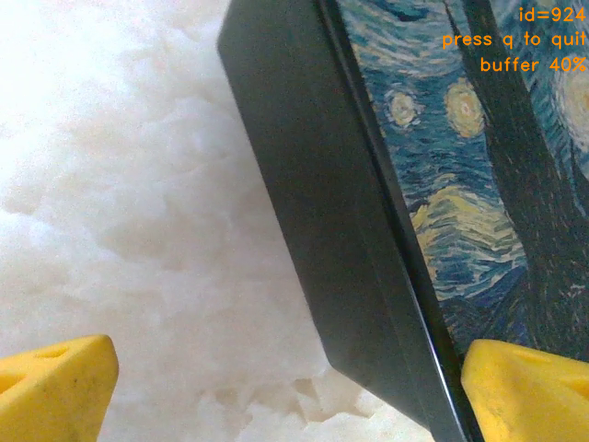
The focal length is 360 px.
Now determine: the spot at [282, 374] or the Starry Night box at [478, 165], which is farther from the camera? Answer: the spot at [282, 374]
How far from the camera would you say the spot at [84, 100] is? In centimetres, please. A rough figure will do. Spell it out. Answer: fourteen centimetres
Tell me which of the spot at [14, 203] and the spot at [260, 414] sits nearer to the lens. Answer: the spot at [14, 203]
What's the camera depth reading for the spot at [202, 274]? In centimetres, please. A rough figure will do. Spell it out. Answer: fifteen centimetres
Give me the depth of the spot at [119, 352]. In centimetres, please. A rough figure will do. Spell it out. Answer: fourteen centimetres
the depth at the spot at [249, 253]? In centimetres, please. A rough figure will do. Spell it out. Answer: sixteen centimetres
